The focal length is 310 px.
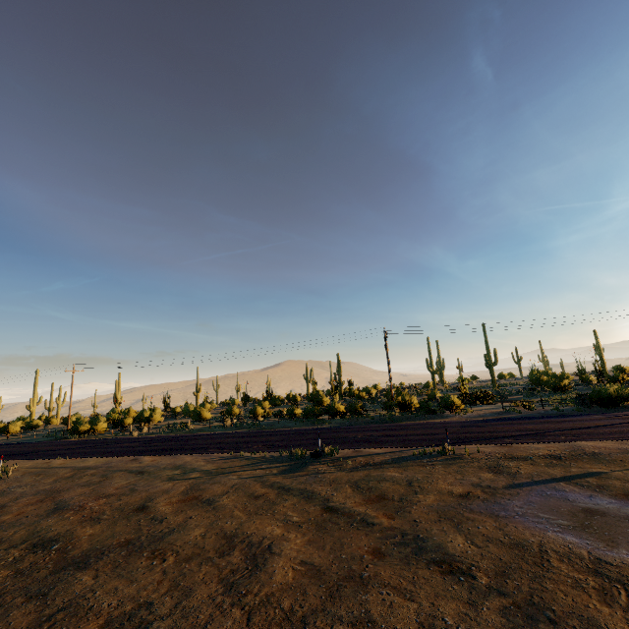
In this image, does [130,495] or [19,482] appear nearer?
[130,495]

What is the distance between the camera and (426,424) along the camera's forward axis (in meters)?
23.5

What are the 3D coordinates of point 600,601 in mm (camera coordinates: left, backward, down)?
(-4825, -5297, 4842)

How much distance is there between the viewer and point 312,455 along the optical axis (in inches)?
645

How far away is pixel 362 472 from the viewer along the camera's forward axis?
13367mm

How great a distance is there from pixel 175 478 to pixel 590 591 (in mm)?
15298

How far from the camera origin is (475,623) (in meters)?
5.07

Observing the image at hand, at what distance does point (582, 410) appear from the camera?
75.4ft

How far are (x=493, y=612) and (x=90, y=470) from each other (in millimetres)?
21021

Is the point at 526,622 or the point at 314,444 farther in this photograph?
the point at 314,444

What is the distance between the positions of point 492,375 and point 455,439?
35.3 meters

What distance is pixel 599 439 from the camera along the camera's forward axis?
1462 cm

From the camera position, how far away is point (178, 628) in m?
5.55

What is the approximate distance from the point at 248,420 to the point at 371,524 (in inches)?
1266

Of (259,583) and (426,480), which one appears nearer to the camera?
(259,583)

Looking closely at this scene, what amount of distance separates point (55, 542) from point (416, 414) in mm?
24599

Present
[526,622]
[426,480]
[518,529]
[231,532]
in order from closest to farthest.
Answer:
[526,622]
[518,529]
[231,532]
[426,480]

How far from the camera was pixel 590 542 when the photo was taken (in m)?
7.02

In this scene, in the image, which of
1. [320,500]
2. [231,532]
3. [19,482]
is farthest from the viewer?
[19,482]

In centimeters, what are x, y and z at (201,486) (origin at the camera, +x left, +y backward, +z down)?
(481, -1344, 737)

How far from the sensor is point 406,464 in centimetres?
1373

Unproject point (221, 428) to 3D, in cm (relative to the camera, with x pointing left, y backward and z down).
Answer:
(946, -3203, 1156)

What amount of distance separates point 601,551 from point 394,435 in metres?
13.6
